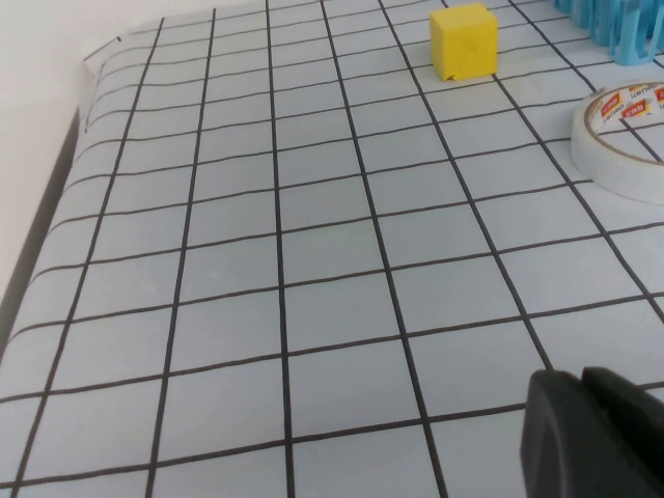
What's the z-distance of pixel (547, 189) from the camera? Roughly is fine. 346 mm.
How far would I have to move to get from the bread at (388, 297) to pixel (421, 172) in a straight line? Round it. Not visible.
